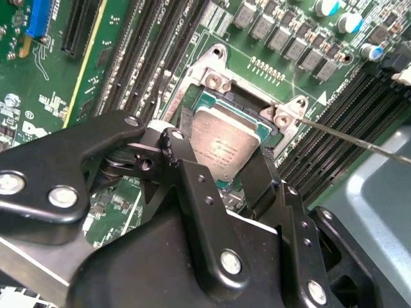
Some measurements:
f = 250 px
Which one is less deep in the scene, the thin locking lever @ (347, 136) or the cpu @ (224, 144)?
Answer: The thin locking lever
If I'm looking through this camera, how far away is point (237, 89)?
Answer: 14.2 cm
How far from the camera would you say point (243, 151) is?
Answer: 14.9 cm
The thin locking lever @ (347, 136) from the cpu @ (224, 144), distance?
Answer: 6.2 cm
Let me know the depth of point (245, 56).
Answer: 13.5 cm
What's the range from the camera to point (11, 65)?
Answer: 13.9 cm
